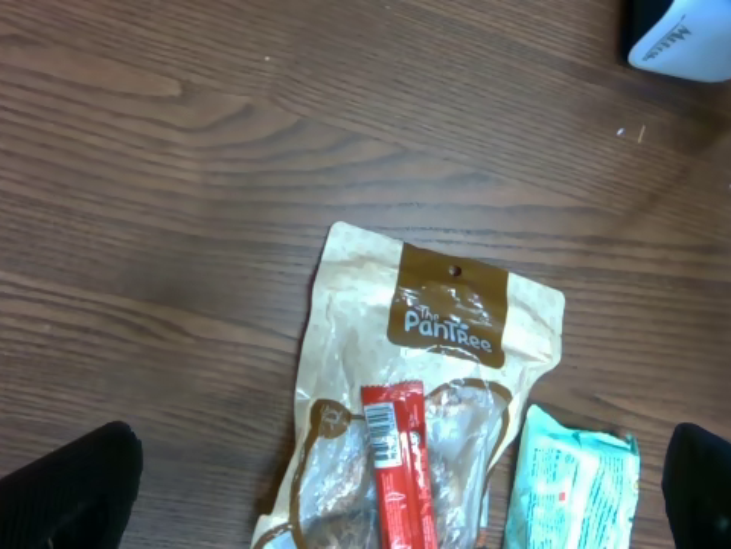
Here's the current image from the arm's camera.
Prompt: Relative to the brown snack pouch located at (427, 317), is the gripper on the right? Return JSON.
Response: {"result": false}

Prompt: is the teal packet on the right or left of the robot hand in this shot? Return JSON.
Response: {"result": "right"}

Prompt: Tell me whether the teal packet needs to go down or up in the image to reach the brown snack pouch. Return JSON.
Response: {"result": "up"}

